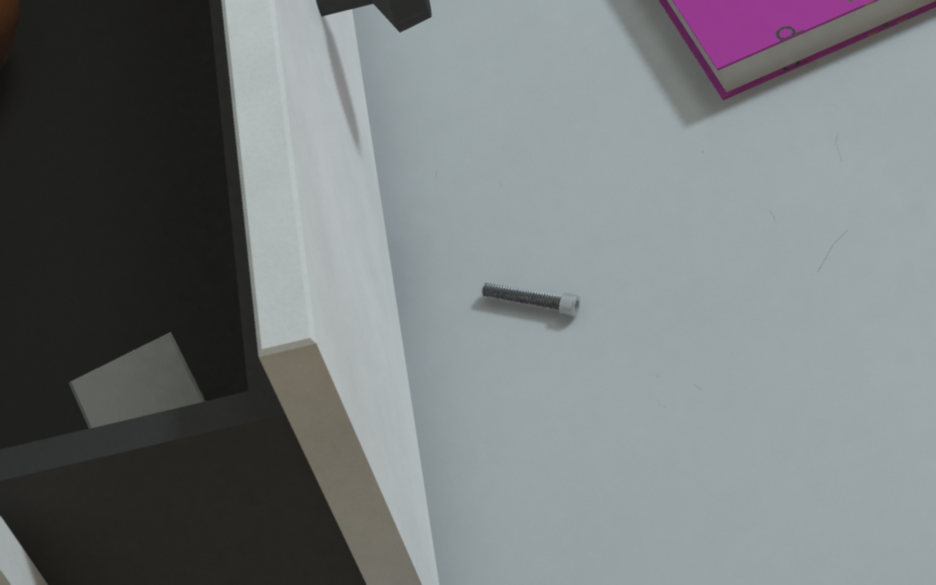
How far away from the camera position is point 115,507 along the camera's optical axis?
51.8 centimetres

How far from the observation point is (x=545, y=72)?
70.4cm

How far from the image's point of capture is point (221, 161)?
2.253 ft

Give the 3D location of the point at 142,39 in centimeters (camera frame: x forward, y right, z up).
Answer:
(72.3, -9.8, 7.6)

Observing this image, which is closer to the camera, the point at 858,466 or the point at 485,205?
the point at 858,466

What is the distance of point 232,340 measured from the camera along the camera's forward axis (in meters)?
0.647

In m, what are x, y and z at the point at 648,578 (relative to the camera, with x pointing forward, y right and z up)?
(0.597, 0.045, -0.071)

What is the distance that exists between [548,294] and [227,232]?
0.093 meters

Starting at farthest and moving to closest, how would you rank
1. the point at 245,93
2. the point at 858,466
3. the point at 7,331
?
the point at 7,331, the point at 858,466, the point at 245,93

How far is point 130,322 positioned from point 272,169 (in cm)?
16.3

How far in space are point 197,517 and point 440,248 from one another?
0.168m

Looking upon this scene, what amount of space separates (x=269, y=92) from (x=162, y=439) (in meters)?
0.079

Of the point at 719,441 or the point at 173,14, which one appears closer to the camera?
the point at 719,441

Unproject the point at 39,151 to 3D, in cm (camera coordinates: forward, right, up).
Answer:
(70.4, -12.6, 4.1)

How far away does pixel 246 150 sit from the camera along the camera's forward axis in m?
0.512

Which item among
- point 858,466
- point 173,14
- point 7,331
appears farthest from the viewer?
point 173,14

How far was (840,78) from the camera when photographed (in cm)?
68.0

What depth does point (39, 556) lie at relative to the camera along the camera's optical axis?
0.529m

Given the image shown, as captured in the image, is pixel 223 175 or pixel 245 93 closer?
pixel 245 93

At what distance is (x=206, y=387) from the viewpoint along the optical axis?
64.0 cm

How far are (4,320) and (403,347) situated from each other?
0.384 ft

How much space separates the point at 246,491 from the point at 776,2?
247 mm

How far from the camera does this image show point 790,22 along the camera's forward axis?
678 mm
